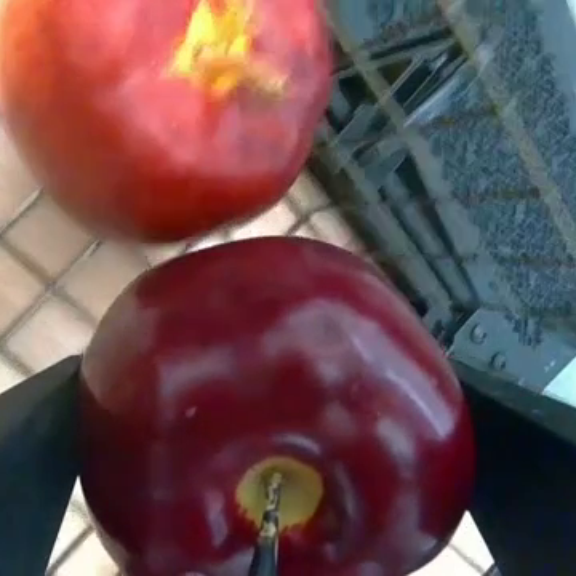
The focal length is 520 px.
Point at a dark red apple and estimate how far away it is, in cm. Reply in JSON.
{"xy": [266, 368], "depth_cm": 7.3}
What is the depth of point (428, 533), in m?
0.076
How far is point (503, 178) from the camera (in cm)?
20.7
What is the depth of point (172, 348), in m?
0.075
